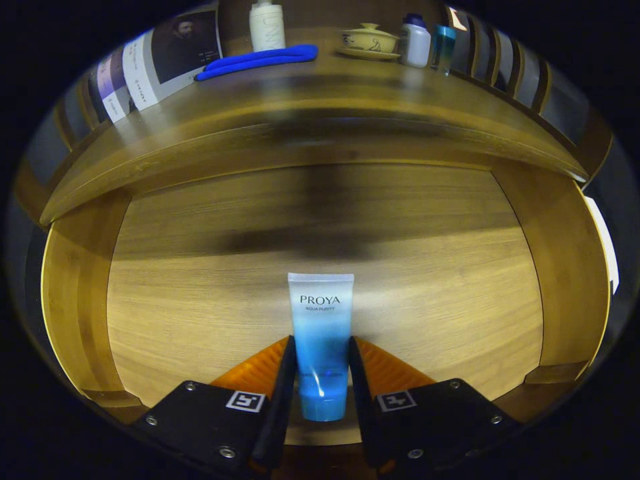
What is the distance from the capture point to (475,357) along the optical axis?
0.435 ft

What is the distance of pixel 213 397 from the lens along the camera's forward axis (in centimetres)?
5.8

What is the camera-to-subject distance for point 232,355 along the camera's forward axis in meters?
0.14

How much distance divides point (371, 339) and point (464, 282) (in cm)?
10.3

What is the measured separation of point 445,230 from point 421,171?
0.08 metres

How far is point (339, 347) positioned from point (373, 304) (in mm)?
51

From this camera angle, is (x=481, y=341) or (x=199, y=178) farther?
(x=199, y=178)

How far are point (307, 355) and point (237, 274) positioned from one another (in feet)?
0.31

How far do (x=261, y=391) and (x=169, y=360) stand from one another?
139 millimetres

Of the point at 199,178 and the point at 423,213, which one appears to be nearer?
the point at 423,213

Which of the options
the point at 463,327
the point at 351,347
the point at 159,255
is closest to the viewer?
the point at 351,347

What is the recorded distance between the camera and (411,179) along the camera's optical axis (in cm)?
21.2

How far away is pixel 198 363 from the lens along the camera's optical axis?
13.8cm

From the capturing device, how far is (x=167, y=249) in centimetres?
18.4

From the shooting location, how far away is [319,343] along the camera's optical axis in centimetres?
12.4

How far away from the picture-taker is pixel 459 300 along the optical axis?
157 mm

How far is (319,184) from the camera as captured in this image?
0.21 meters

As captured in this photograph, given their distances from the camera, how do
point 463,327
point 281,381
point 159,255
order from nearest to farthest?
1. point 281,381
2. point 463,327
3. point 159,255

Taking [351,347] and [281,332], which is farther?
[281,332]

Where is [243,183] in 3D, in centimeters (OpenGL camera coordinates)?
(-8.0, 6.8, -21.3)

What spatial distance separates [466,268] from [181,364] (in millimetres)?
283

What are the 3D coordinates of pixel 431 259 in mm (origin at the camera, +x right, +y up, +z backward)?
(99, -18, -175)

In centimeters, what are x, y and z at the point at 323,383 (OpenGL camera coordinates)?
(0.2, -10.5, -11.1)
